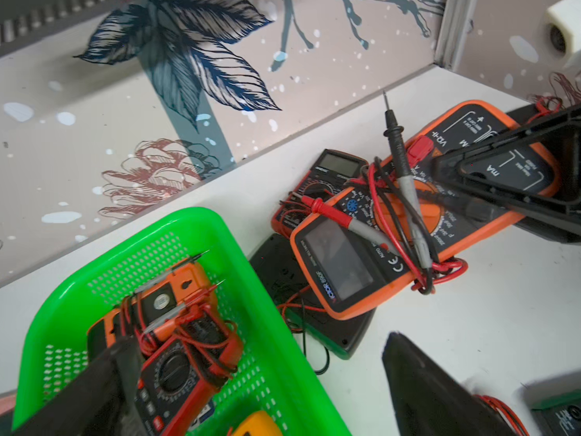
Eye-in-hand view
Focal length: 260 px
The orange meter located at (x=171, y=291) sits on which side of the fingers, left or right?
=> left
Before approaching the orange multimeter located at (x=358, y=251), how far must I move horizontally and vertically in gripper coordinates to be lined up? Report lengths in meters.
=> right 0.074, down 0.038
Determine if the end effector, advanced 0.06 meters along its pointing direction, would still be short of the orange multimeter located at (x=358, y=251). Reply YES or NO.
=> YES
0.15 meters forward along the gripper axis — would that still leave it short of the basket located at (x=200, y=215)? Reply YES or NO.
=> YES
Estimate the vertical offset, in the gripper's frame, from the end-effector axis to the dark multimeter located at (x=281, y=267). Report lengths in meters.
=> down 0.157
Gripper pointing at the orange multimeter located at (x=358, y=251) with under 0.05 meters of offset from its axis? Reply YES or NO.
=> NO
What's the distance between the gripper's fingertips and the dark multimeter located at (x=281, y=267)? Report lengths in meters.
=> 0.272
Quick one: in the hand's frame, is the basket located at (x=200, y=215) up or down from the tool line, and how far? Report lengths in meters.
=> down 0.102
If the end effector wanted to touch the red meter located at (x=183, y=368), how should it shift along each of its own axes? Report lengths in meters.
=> left 0.085, down 0.199, forward 0.115
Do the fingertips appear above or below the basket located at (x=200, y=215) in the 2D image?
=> below
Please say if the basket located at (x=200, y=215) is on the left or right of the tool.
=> left
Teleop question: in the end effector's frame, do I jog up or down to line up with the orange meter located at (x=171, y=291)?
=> down
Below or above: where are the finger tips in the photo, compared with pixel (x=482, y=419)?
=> above
